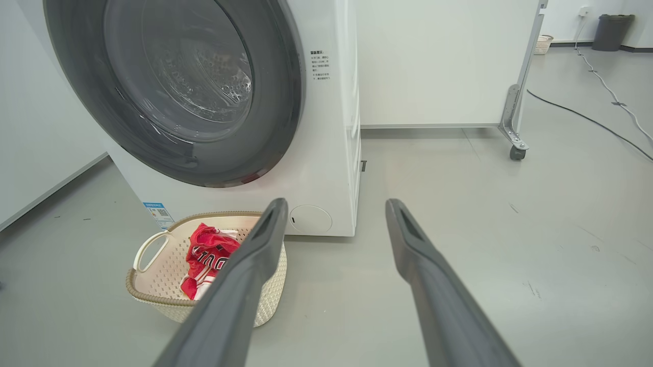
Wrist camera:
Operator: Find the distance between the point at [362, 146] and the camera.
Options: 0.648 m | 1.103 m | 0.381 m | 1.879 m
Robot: 1.103 m
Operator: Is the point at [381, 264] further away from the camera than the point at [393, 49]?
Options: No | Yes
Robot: No
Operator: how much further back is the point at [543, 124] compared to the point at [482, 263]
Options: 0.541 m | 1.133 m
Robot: 0.541 m
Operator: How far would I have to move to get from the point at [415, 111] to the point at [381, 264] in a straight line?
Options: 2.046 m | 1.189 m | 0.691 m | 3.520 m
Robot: 0.691 m
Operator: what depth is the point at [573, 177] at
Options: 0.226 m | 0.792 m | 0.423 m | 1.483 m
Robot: 0.792 m
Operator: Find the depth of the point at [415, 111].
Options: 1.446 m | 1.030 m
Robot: 1.030 m
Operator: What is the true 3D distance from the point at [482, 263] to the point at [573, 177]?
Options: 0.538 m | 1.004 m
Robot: 0.538 m
